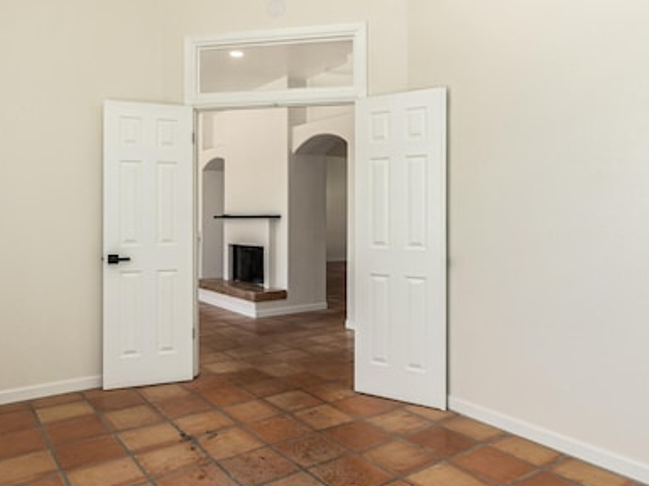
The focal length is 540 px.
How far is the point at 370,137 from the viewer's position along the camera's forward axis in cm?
368

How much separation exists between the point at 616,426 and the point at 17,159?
376cm

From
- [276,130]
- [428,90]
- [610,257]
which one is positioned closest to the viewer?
[610,257]

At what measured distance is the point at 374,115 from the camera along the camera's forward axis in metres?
3.67

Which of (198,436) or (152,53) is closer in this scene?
(198,436)

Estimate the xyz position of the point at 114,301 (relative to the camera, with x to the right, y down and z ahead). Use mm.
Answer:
(-1477, 405, 3722)

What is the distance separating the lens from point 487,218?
3253 millimetres

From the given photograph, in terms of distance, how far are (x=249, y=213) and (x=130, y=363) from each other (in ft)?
11.6

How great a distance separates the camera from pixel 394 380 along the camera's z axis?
3.67m

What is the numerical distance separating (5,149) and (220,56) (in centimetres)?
275

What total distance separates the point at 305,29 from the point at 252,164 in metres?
3.41

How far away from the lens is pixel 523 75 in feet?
9.88

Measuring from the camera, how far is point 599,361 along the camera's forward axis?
108 inches

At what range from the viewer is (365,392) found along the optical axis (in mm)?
3777

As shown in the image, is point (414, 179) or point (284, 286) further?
point (284, 286)

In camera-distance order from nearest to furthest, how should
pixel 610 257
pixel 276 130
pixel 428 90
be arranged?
pixel 610 257 < pixel 428 90 < pixel 276 130

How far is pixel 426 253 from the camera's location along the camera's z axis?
3.50m

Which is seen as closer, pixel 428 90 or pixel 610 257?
pixel 610 257

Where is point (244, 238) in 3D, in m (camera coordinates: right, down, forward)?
(-1.09, -0.06, 7.19)

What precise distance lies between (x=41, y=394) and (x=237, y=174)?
4286 mm

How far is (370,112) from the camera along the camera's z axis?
3.68m

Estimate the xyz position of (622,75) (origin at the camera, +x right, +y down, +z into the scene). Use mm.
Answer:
(1404, -798, 2590)

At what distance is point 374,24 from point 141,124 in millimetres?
1790
